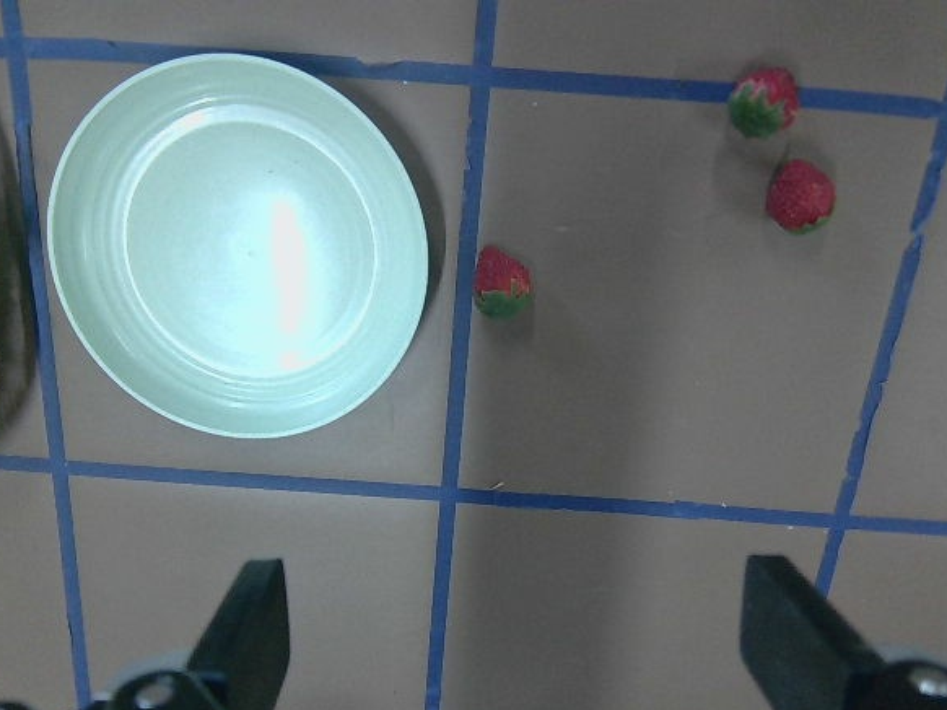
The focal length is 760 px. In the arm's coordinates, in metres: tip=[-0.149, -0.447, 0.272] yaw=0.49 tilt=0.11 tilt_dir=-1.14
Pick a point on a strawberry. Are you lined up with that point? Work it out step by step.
Strawberry: at (762, 105)
Where the gripper would land: (494, 312)
Gap right in the image: about 0.127 m
Gap up in the image: about 0.099 m
Image right, in the arm's axes = (cos(yaw), sin(yaw)) = (cos(0.49), sin(0.49)) = (0.882, 0.471)
Image up, in the arm's axes = (-sin(yaw), cos(yaw)) = (-0.471, 0.882)
Move = gap right * image right + gap up * image up = 0.127 * (0.882, 0.471) + 0.099 * (-0.471, 0.882) = (0.065, 0.147) m
Goal = tip + move = (-0.149, -0.447) + (0.065, 0.147) = (-0.084, -0.300) m
Distance to move = sqrt(0.065^2 + 0.147^2) = 0.161 m
Lined up (within 0.02 m)? 0.161 >= 0.02, so no
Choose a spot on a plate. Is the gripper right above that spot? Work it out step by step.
Plate: at (238, 243)
Where the gripper would land: (494, 312)
Gap right in the image: about -0.136 m
Gap up in the image: about 0.035 m
Image right, in the arm's axes = (cos(yaw), sin(yaw)) = (cos(0.49), sin(0.49)) = (0.882, 0.471)
Image up, in the arm's axes = (-sin(yaw), cos(yaw)) = (-0.471, 0.882)
Move = gap right * image right + gap up * image up = -0.136 * (0.882, 0.471) + 0.035 * (-0.471, 0.882) = (-0.136, -0.033) m
Goal = tip + move = (-0.149, -0.447) + (-0.136, -0.033) = (-0.285, -0.480) m
Distance to move = sqrt((-0.136)^2 + (-0.033)^2) = 0.140 m
Lined up (within 0.02 m)? 0.140 >= 0.02, so no
